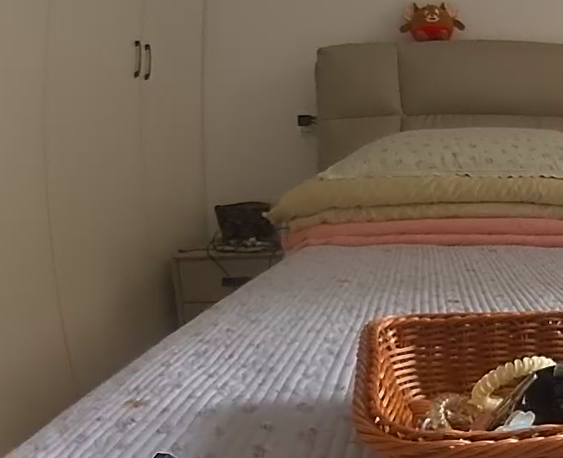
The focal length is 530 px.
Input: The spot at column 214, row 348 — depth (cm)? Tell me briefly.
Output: Somewhere near 53.6 centimeters.
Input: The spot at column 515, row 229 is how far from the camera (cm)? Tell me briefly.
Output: Somewhere near 109.1 centimeters.
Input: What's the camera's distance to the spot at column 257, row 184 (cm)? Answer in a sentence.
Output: The spot at column 257, row 184 sits about 207.8 centimeters away.
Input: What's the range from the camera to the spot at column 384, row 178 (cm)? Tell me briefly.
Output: Roughly 118.5 centimeters.
